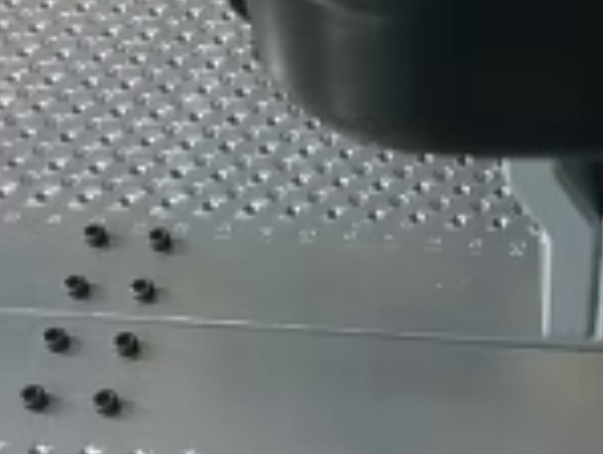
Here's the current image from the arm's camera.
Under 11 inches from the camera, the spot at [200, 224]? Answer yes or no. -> No.
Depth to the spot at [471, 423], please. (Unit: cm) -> 50.9 centimetres.
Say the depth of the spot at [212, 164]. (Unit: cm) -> 62.5 centimetres.
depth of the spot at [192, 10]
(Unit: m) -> 0.706 metres.
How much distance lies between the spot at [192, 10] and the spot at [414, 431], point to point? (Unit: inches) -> 11.9 inches.
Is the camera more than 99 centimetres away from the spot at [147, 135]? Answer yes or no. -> No.
